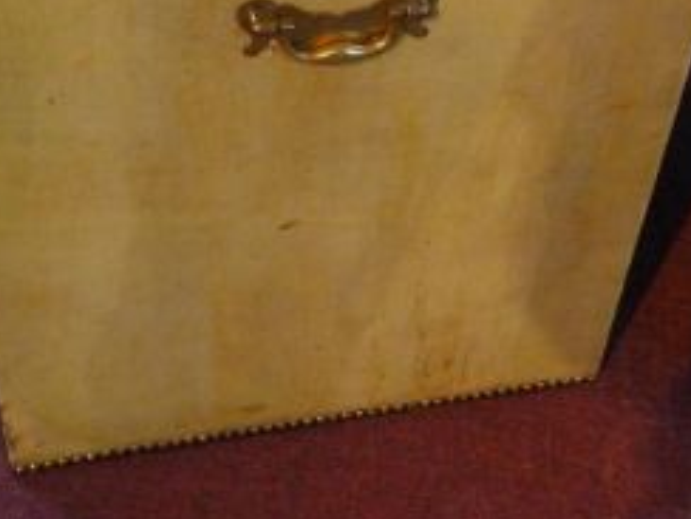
From end to end, how long is the brass drop handle, in meters? Return JSON.
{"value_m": 0.10}
I want to know how far the brass drop handle is from the camera. Answer in meters. Return JSON.
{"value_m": 1.08}
